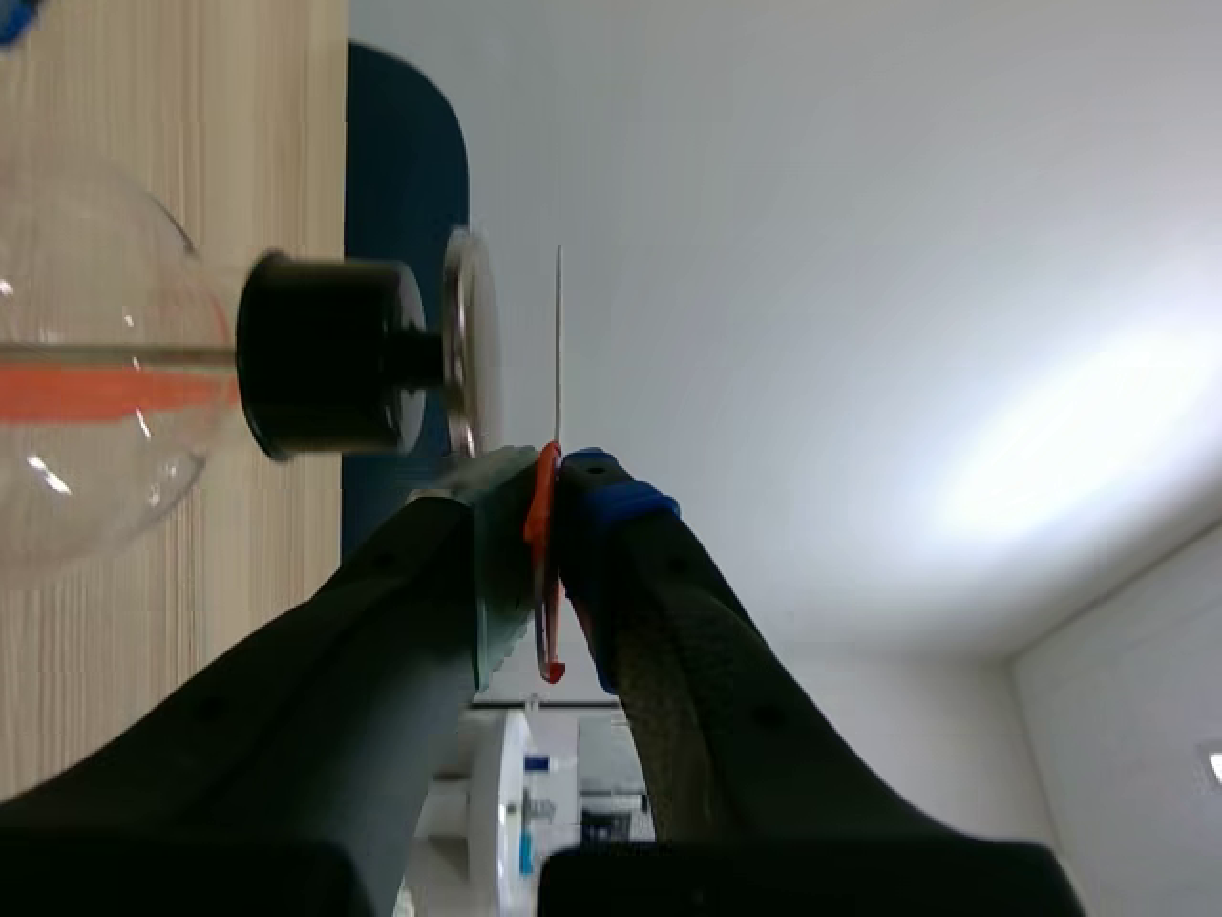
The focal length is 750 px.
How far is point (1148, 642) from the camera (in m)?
1.98
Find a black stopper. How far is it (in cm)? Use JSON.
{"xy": [337, 354], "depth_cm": 12.7}
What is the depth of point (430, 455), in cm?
60.0
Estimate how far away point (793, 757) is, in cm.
6.2
